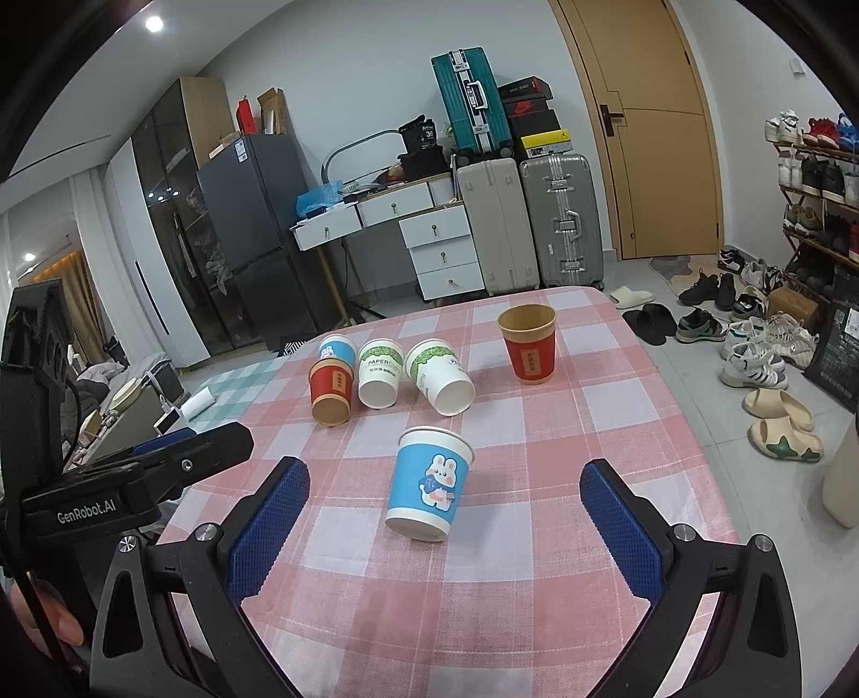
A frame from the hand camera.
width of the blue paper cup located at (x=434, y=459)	59 mm
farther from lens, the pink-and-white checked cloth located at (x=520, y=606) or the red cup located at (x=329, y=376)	the red cup
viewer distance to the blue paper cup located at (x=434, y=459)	267 mm
